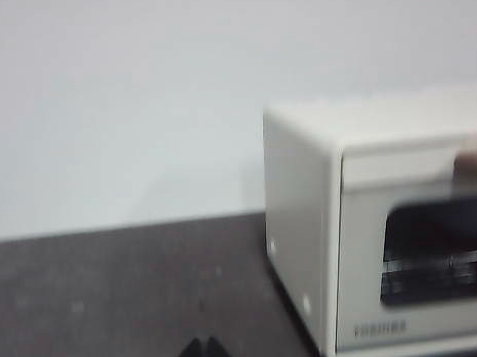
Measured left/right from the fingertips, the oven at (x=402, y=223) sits 0.14 metres right.
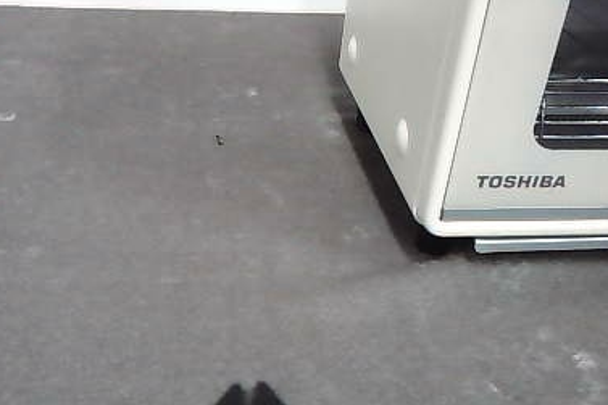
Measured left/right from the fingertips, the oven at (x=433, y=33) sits 0.08 metres right.
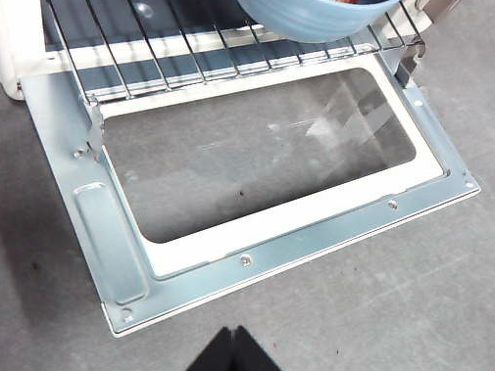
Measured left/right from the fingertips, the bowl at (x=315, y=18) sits 0.05 metres right.
